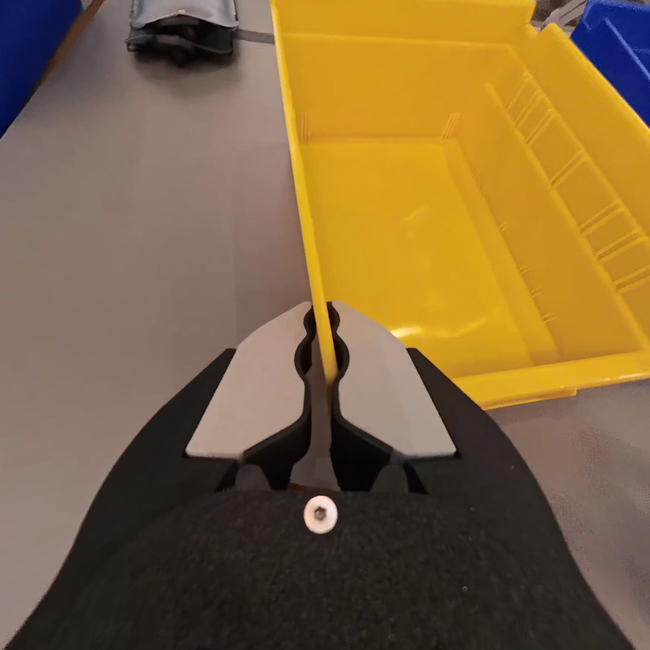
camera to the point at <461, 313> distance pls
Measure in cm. 22.1 centimetres
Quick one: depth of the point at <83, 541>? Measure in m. 0.049 metres
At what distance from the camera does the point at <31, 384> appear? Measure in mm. 175 millimetres
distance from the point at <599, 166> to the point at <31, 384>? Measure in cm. 39.4 centimetres
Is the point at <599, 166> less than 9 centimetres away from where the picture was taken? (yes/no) no
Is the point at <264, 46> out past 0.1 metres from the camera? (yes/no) yes
